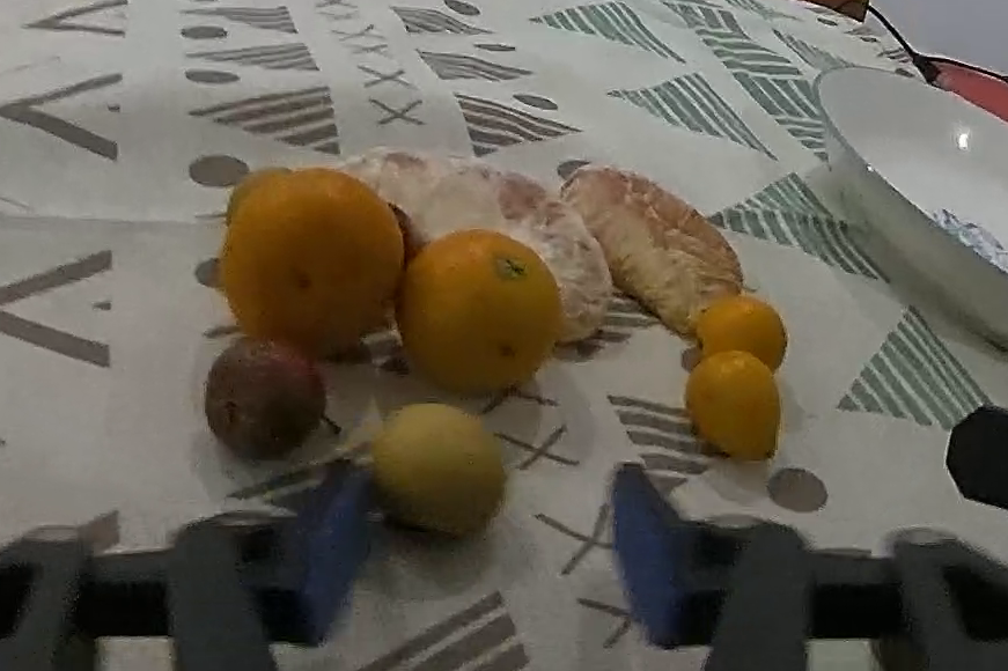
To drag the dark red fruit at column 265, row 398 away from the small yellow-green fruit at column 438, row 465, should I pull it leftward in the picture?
yes
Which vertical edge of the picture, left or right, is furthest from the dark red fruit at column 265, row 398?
right
